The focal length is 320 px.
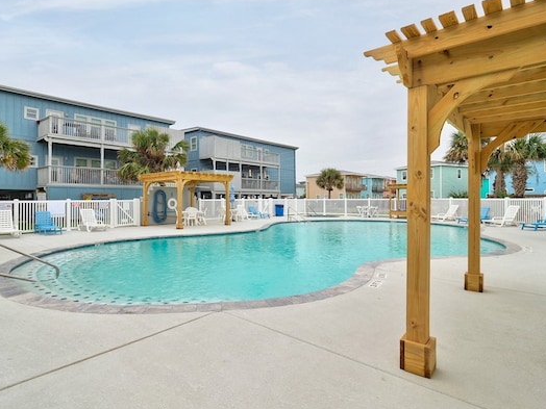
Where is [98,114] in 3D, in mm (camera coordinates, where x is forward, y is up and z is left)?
(19442, 5771, 11249)

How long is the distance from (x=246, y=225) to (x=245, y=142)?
15847 millimetres

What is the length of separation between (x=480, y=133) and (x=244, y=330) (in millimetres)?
4689

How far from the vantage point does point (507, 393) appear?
2.35 meters

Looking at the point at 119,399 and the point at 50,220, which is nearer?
the point at 119,399

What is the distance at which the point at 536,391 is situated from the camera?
2389 mm

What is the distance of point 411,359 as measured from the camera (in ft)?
8.48

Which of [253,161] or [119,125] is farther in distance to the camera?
[253,161]

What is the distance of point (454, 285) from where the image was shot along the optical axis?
5230 mm

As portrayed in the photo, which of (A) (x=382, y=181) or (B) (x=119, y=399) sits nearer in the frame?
(B) (x=119, y=399)

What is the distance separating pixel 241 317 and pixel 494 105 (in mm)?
4056

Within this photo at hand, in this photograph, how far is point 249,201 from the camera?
22.8 metres

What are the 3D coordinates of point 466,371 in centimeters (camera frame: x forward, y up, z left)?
(265, -130, -150)

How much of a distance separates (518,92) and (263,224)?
44.7 ft

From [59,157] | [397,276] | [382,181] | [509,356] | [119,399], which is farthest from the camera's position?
[382,181]

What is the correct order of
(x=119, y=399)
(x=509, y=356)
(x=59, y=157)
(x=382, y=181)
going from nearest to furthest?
(x=119, y=399) < (x=509, y=356) < (x=59, y=157) < (x=382, y=181)

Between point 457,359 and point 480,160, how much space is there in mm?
3265

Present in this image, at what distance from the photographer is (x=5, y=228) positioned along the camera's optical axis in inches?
397

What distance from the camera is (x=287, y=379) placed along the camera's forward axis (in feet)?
7.87

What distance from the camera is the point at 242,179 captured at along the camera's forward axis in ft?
87.8

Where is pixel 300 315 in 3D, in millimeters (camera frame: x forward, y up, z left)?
(3769, -1292, -308)

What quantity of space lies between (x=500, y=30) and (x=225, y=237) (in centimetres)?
1146

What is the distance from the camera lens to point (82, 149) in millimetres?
18739
